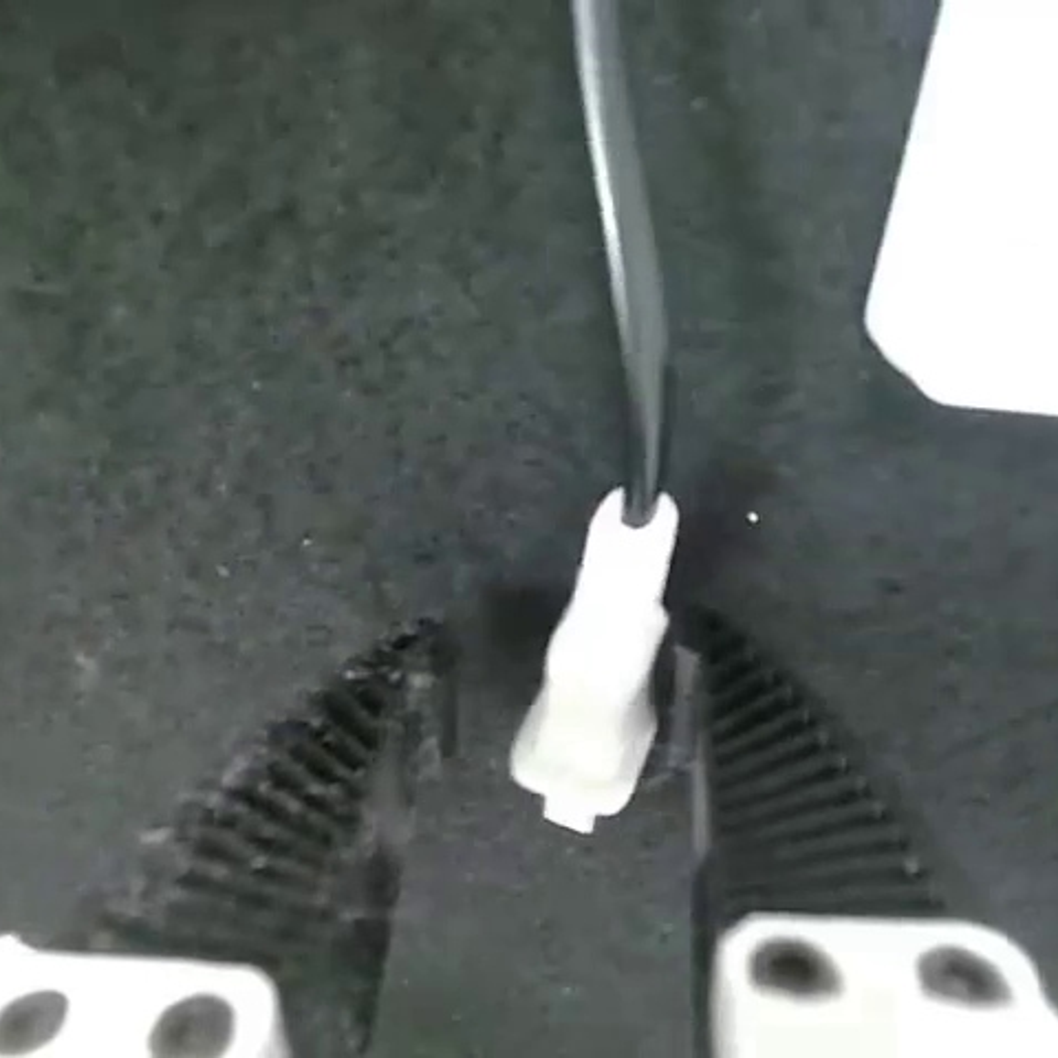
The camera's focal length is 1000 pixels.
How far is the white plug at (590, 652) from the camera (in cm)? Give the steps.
Actual size ~ 1.2 cm
Edge pixels: (552, 639), (650, 673)
Apparent size = sqrt((650 - 552)**2 + (673 - 639)**2) = 104 px
Depth = focal length * actual size / apparent size = 1000 * 1.2 / 104 = 11.5 cm
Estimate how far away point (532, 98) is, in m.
0.096
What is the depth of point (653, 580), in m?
0.113
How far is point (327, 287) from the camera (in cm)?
10.7
